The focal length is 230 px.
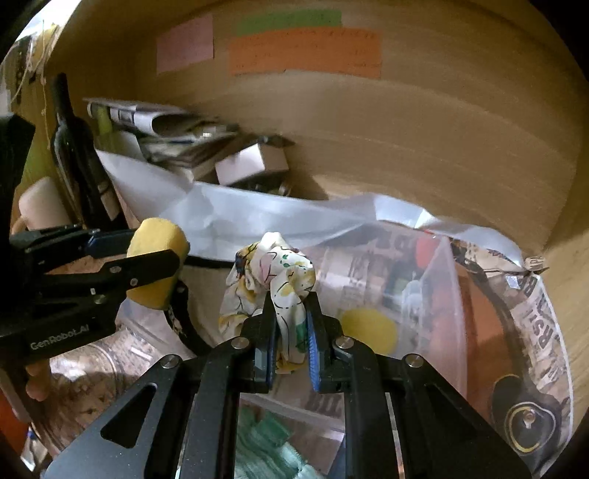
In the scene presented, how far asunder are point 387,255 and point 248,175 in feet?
0.623

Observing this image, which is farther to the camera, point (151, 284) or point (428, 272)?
point (428, 272)

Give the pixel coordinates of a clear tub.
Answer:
(423, 295)

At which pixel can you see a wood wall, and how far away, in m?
[404,147], 0.228 m

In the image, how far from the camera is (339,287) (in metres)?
0.218

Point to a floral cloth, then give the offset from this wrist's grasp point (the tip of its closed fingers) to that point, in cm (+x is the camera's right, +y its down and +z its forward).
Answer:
(272, 273), offset (-1.0, -2.0, -0.3)

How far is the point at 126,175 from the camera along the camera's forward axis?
0.212 m

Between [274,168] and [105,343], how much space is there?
0.280 metres

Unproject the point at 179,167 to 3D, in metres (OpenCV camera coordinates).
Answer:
(-0.135, -0.094, 0.246)

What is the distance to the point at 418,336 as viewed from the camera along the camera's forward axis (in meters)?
0.160

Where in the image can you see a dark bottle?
(73, 155)

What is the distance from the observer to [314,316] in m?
0.093

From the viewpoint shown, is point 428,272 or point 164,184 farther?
point 164,184

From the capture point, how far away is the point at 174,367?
0.202 ft

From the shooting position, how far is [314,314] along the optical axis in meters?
0.094

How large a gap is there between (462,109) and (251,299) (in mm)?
285

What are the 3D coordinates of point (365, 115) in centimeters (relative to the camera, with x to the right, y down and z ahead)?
(8.9, -15.1, 22.5)

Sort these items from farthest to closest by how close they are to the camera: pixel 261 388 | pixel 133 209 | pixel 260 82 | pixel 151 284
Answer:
pixel 260 82
pixel 133 209
pixel 151 284
pixel 261 388

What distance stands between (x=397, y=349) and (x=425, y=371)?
0.125 metres

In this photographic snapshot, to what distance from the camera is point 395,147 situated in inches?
9.19

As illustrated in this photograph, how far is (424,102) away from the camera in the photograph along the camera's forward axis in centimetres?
18.3
